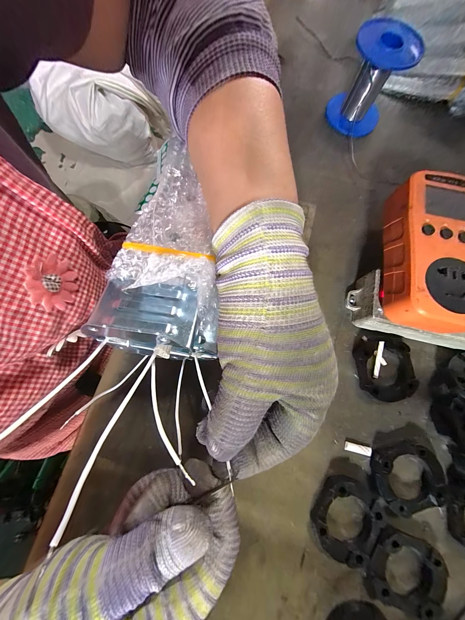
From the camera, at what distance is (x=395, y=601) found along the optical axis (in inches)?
6.46

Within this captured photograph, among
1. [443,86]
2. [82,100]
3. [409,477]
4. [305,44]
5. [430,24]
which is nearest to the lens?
[409,477]

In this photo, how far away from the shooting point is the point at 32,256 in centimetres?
14.0

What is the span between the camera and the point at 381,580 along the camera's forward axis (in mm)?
160

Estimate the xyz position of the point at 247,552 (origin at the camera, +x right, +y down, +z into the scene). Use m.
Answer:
(0.013, 0.203, 0.171)

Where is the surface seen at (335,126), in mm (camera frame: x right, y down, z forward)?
(130, -232, 259)

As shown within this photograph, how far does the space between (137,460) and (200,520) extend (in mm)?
108

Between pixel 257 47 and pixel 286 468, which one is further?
pixel 286 468

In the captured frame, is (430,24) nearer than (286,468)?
No

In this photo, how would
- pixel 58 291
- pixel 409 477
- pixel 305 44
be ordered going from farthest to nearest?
pixel 305 44
pixel 409 477
pixel 58 291

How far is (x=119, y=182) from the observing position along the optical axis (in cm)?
107.8

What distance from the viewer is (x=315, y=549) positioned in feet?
0.565

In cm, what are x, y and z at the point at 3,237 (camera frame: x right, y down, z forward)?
(-14.1, -4.5, 12.5)

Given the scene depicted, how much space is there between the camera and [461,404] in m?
0.175

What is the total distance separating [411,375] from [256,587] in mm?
221

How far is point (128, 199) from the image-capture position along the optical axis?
110.7 cm

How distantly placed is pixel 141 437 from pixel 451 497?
27.2 centimetres

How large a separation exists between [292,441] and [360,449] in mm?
120

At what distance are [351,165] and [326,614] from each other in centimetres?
42.9

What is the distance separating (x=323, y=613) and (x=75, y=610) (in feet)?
0.649

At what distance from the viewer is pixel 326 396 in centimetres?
11.0

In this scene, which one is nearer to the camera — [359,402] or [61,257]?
[61,257]

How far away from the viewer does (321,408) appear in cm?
11.2
